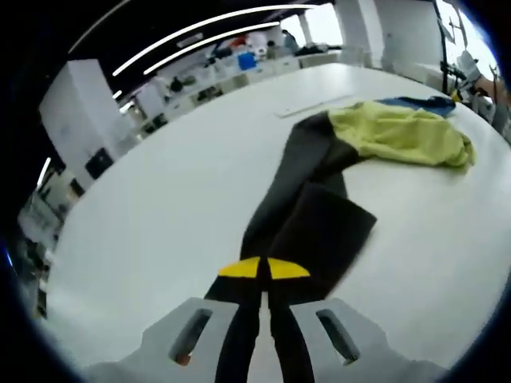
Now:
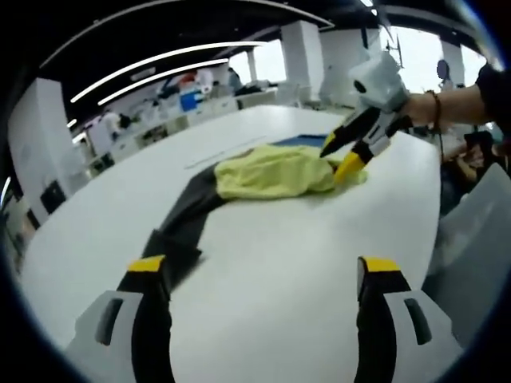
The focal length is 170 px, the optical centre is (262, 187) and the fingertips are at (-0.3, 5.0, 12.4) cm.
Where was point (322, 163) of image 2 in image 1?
[457, 134]
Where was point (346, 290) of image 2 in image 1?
out of view
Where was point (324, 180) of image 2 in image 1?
[460, 154]
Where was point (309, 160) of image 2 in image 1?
[449, 126]
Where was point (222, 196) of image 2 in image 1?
[358, 151]
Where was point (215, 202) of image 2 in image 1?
[346, 158]
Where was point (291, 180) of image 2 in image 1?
[429, 146]
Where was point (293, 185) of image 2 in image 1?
[431, 151]
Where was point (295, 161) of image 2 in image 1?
[434, 124]
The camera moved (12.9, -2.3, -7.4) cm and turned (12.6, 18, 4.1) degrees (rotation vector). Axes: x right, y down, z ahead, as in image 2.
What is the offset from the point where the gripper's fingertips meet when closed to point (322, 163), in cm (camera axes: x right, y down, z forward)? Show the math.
Match in image 1: (457, 134)
Lens distortion: too large to triangulate
Depth ≈ 27.8 cm
Right of the camera ≈ 10.3 cm
Down from the camera ≈ -4.0 cm
Offset = (right, down, depth) − fingertips = (10.3, -4.0, 27.8) − (-0.3, 5.0, 12.4) = (10.6, -9.0, 15.4) cm
Between the fingers? no
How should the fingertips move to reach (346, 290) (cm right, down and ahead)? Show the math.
Match in image 1: out of view, so can't triangulate
Depth ≈ 15.0 cm
Right of the camera ≈ 9.6 cm
Down from the camera ≈ 11.7 cm
Offset = (right, down, depth) − fingertips = (9.6, 11.7, 15.0) − (-0.3, 5.0, 12.4) = (9.9, 6.7, 2.6) cm
Between the fingers? no
